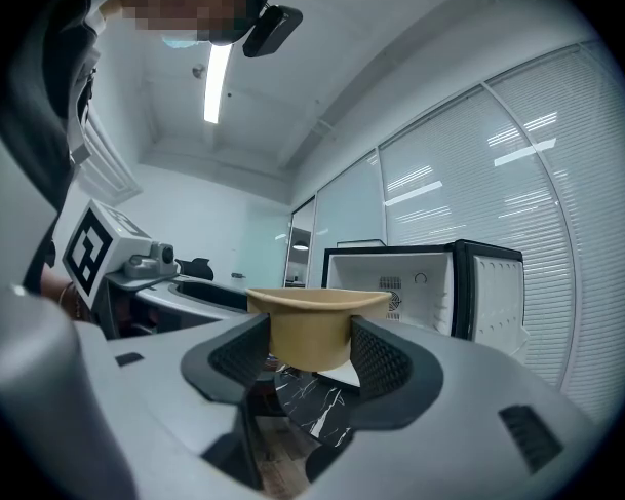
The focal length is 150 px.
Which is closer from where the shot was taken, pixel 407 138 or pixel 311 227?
pixel 407 138

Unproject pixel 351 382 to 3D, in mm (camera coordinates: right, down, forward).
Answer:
(119, 407, 389)

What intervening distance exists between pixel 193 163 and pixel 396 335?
3.279 meters

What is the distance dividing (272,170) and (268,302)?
10.718 feet

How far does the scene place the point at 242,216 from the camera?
96.70 inches

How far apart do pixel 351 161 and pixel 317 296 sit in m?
1.797

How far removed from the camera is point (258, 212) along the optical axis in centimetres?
260.2

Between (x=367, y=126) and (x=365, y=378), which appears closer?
(x=365, y=378)

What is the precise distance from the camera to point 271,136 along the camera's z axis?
87.42 inches

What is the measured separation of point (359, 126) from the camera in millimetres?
1506

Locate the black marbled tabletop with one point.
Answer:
(312, 407)

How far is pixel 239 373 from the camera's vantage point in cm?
6.3

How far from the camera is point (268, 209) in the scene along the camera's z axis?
2.700 metres

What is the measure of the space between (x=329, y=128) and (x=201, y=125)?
214.9 centimetres

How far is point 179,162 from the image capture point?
1939mm

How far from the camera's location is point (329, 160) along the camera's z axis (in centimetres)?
196.7

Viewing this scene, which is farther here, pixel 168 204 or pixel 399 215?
pixel 168 204

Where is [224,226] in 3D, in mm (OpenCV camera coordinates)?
(-1420, -373, 2283)
